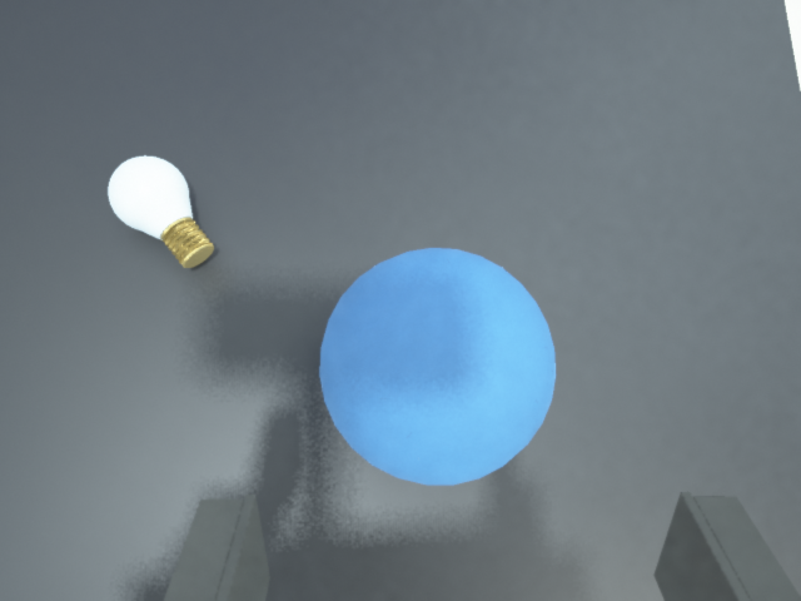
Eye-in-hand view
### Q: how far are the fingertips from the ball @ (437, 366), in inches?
~2.0 in

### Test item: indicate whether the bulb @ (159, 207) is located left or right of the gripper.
left

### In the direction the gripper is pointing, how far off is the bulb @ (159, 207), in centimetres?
~11.1 cm

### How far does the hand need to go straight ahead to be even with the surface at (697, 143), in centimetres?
~18.3 cm

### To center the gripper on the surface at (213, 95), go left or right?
left

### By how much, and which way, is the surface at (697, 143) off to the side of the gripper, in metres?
right by 0.114 m

